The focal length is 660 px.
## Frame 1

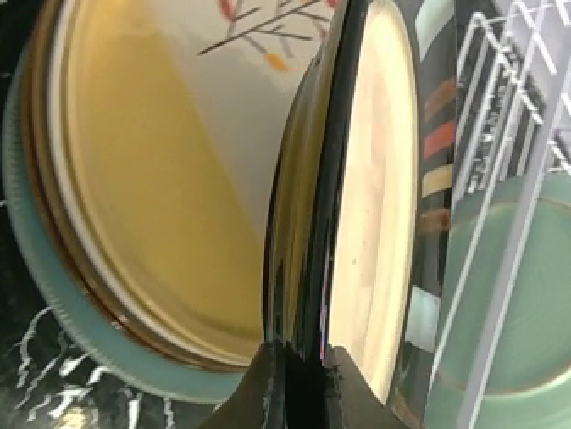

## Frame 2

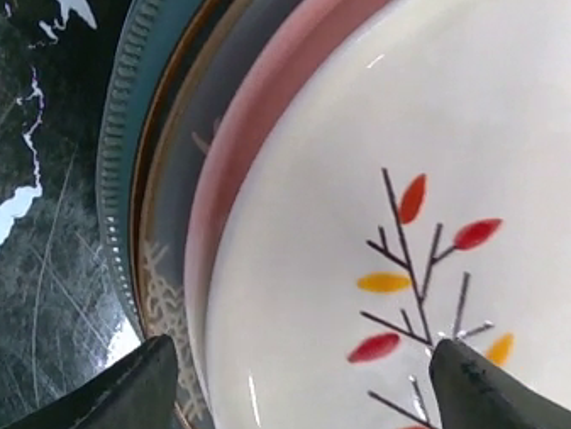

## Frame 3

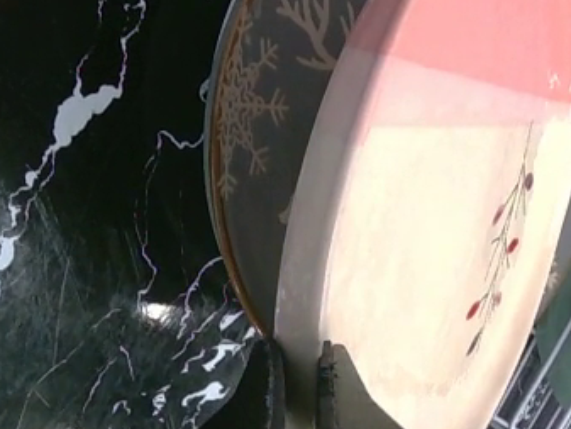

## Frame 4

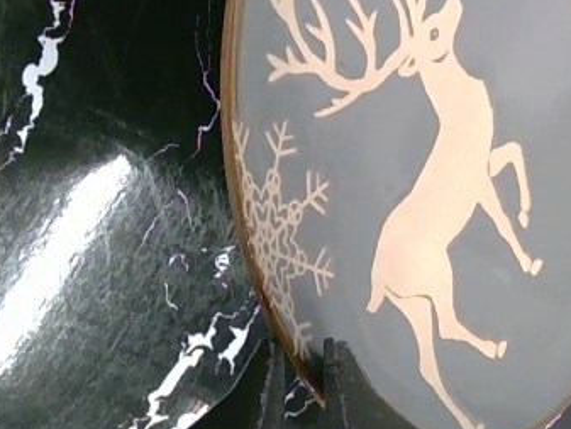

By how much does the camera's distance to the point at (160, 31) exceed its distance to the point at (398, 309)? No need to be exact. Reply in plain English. Close to 45 millimeters.
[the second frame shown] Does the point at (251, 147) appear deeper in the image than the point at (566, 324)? no
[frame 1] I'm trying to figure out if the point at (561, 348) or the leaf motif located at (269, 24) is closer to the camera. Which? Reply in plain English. It's the leaf motif located at (269, 24).
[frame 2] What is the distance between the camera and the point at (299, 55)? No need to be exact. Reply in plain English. The depth is 153 millimeters.
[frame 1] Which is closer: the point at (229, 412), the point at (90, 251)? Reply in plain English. The point at (229, 412) is nearer the lens.
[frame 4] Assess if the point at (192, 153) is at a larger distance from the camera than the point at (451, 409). yes
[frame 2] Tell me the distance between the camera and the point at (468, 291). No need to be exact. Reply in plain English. 173 millimeters, roughly.
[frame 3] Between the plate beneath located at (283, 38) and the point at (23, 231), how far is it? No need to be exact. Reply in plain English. I get 108 millimeters.
